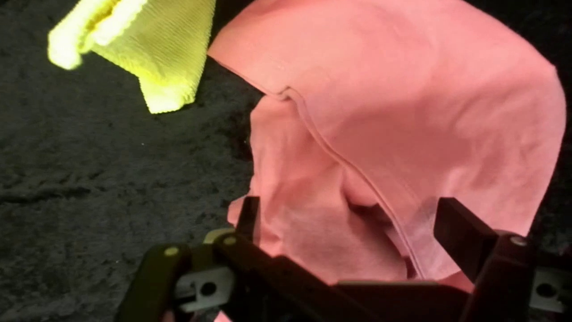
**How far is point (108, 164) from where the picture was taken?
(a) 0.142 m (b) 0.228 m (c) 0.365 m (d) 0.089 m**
(b)

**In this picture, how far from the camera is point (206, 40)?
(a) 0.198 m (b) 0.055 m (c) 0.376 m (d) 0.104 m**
(a)

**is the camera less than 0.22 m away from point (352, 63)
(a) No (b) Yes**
(b)

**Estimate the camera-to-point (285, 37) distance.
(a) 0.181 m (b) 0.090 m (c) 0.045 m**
(a)

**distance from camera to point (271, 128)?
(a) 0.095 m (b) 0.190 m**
(b)

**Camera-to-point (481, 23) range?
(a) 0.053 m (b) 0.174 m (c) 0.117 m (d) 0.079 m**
(b)

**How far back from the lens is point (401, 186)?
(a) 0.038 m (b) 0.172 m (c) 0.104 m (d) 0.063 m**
(b)

